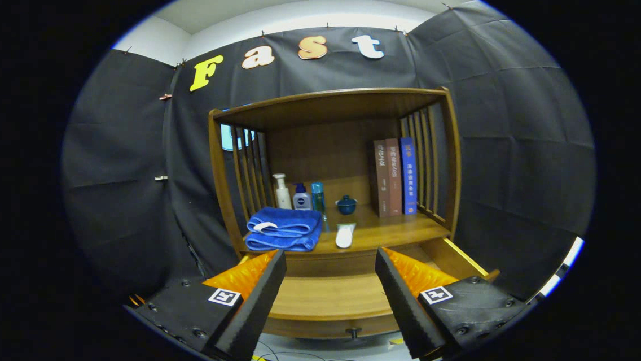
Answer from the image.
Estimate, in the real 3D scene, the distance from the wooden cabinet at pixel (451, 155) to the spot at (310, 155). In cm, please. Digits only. 49.0
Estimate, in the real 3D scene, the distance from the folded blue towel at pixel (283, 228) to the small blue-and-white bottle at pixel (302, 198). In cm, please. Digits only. 19.7
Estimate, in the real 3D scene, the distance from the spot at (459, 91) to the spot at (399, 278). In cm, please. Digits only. 111.3
